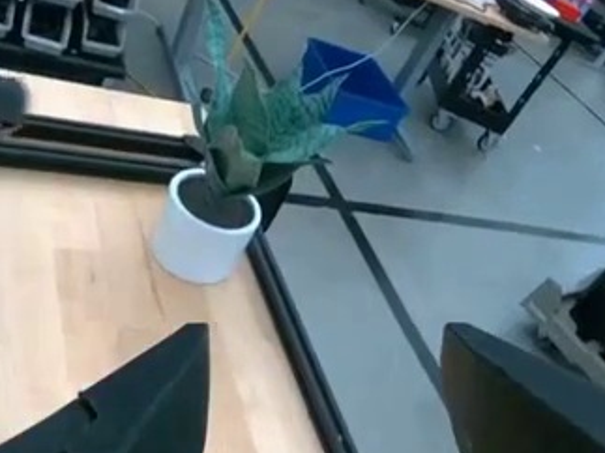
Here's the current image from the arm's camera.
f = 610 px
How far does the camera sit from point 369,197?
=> Roughly 261.5 cm.
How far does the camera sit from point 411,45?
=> Roughly 397.5 cm.
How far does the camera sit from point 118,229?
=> Roughly 60.7 cm.
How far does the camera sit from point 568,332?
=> Roughly 219.6 cm.
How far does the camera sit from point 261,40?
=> Roughly 331.7 cm.
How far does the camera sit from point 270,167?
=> Roughly 53.0 cm.
